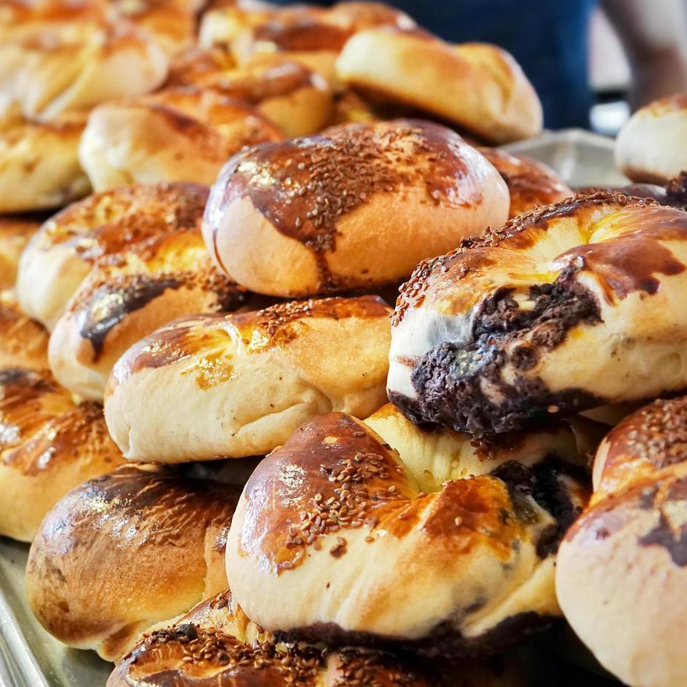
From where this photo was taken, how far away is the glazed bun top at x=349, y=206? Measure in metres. 0.563
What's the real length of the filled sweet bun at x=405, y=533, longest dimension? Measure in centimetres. 10.9
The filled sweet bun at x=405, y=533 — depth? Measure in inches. 18.5
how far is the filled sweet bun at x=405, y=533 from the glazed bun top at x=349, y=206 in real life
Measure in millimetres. 142
